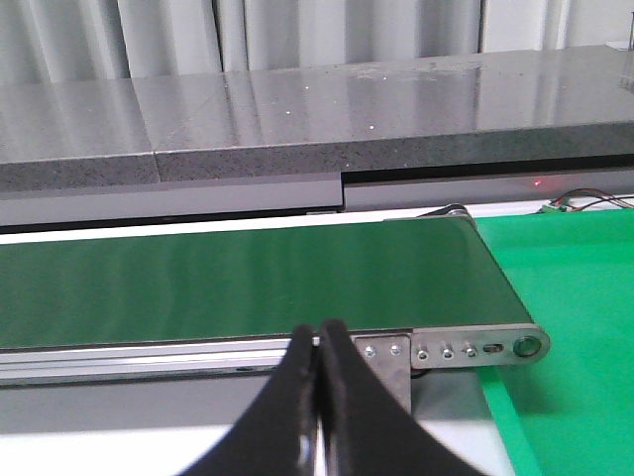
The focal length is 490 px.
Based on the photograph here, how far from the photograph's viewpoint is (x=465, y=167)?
23.68 inches

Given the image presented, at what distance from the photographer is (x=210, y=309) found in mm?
326

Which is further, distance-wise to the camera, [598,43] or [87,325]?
[598,43]

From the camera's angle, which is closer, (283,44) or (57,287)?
(57,287)

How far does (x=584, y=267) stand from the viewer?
1.500ft

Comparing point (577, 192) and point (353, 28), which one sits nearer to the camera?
point (577, 192)

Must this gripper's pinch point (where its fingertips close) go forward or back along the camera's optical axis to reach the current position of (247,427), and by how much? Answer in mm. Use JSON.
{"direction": "back", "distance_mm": 44}

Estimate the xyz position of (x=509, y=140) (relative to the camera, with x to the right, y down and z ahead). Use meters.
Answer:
(0.224, -0.098, 0.561)

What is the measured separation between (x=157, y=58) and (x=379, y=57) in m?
0.541

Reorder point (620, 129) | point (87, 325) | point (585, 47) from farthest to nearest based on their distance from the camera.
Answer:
1. point (585, 47)
2. point (620, 129)
3. point (87, 325)

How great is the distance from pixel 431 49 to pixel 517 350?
1.024 metres

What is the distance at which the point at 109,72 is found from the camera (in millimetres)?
1183

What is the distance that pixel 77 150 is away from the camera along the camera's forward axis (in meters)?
0.611

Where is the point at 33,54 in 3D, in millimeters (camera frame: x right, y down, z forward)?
(-675, -414, 1183)

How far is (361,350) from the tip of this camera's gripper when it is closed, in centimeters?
18.6

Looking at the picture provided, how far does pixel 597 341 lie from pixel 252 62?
3.261 feet

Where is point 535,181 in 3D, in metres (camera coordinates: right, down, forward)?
(0.270, -0.054, 0.599)

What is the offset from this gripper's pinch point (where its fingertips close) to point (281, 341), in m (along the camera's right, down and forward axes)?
(-0.023, 0.038, 0.179)

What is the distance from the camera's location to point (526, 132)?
1.826 ft

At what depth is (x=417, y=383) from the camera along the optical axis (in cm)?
34.8

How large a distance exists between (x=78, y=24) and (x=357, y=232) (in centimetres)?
106.9

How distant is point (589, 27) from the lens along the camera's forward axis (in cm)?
107.8

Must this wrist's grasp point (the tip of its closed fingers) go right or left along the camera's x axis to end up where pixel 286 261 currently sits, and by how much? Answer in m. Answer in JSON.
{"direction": "left", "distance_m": 0.024}

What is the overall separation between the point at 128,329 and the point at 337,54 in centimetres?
98.8

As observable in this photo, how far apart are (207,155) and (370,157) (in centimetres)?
19.3

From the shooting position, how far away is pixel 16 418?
34.5cm

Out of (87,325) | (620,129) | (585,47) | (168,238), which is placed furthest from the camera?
(585,47)
